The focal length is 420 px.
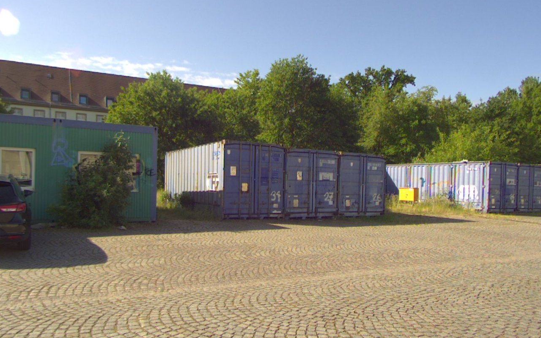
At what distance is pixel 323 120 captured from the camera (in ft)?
131

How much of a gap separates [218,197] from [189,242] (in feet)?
17.2

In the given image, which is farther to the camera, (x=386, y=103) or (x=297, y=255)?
(x=386, y=103)

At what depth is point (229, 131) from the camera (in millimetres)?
35896

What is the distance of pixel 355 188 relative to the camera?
17431mm

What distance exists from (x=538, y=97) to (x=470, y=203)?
46334 mm

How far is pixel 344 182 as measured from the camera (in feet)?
56.3

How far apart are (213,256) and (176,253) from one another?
0.75m

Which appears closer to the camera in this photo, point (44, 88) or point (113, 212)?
point (113, 212)

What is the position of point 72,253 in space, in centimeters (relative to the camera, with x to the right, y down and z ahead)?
(-371, 151, 754)

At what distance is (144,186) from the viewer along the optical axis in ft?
43.5

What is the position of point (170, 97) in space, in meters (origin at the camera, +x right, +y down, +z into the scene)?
(-7.61, -5.21, 31.44)

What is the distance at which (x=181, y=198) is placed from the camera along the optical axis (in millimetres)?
16741

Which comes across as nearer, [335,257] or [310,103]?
[335,257]

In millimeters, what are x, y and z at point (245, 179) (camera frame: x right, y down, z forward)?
(-905, 369, 14788)

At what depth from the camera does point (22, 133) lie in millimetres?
11363

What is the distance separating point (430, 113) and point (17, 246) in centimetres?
5214

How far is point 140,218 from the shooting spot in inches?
518

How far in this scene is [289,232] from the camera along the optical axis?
11.3 m

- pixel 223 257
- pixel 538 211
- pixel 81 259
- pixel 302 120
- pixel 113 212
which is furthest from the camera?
pixel 302 120

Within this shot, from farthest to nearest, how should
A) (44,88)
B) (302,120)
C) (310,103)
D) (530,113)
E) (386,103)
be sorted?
1. (44,88)
2. (530,113)
3. (386,103)
4. (302,120)
5. (310,103)

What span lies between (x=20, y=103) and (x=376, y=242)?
2520 inches

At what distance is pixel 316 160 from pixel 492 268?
358 inches
